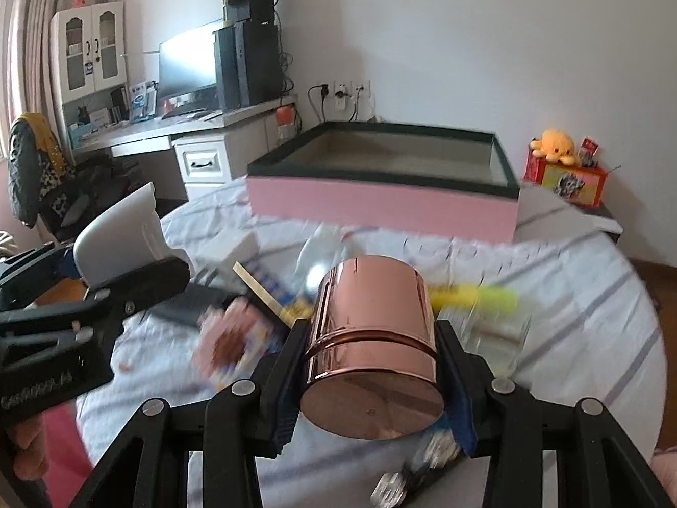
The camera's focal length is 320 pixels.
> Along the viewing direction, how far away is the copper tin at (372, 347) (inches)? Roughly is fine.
3 in
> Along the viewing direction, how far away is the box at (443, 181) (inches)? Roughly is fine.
11 in
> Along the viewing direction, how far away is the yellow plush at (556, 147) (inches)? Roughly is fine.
40 in
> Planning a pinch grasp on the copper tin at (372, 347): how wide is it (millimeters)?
38 mm
